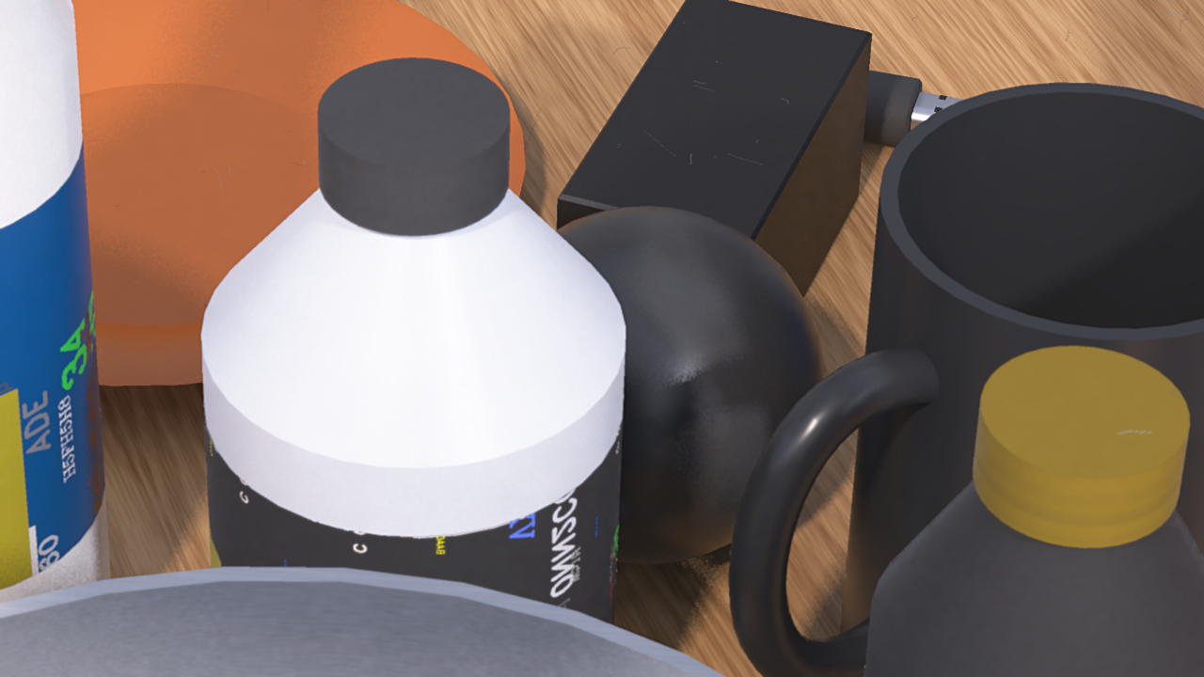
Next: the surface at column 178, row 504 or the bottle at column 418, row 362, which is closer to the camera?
bottle at column 418, row 362
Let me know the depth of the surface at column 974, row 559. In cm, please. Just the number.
57.5
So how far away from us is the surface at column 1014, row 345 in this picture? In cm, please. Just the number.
64.2
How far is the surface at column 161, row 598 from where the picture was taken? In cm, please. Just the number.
56.9
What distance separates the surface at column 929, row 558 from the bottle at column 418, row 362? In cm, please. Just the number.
8.8
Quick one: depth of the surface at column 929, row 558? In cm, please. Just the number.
58.5
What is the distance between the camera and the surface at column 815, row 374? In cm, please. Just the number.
72.5
